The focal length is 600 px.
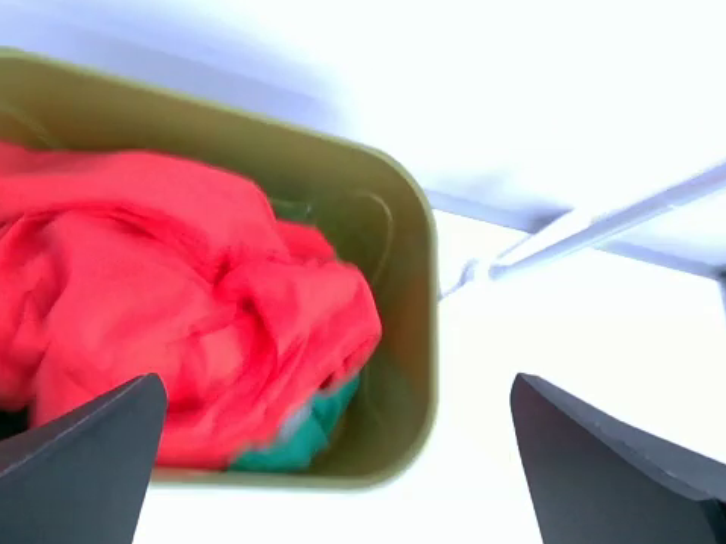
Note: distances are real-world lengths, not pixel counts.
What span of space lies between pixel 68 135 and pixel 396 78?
29.2 centimetres

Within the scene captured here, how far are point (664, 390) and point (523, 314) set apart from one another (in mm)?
242

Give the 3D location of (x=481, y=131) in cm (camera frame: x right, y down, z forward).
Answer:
(12.4, -14.8, 64.4)

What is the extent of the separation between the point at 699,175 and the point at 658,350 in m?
0.418

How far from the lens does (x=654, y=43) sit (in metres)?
0.529

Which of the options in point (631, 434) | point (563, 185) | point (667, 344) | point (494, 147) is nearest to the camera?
point (631, 434)

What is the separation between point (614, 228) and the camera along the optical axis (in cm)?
54.7

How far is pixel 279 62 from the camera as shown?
0.551 meters

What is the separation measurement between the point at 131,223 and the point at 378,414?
0.826 ft

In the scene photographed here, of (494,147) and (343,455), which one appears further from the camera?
(494,147)

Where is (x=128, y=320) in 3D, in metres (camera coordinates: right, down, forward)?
(-0.144, 0.030, 0.358)

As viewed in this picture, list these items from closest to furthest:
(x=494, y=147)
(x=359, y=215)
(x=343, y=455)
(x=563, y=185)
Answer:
(x=343, y=455) → (x=359, y=215) → (x=494, y=147) → (x=563, y=185)

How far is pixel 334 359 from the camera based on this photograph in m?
0.421

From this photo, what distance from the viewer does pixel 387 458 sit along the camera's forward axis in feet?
1.425

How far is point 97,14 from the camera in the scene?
19.61 inches

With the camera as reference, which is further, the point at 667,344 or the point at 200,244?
the point at 667,344

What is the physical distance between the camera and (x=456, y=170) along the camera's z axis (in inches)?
28.03

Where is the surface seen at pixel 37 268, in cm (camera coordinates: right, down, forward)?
(-20.5, -0.2, 36.6)

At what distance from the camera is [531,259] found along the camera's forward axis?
637mm

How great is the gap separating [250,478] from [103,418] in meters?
0.294

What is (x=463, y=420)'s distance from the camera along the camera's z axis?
65.1cm

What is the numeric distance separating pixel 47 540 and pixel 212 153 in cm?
45.0

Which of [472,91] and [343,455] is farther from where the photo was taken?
[472,91]
